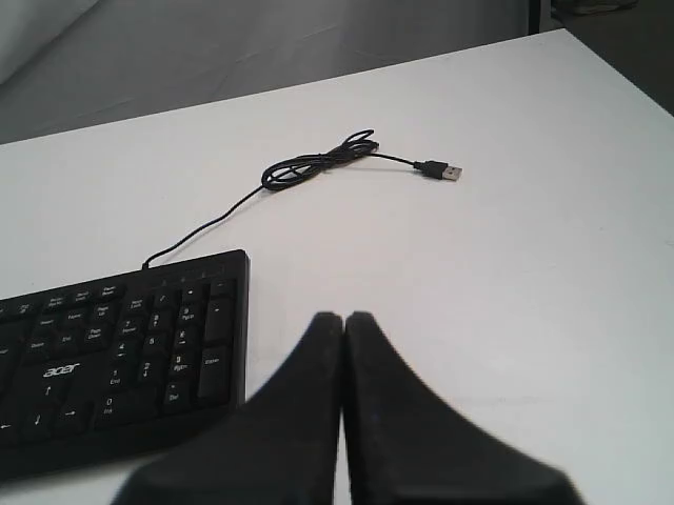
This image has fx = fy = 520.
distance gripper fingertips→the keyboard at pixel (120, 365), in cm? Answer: about 23.7 centimeters
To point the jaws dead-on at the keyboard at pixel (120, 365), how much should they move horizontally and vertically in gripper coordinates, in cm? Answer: left 12.9 centimeters, down 11.1 centimeters
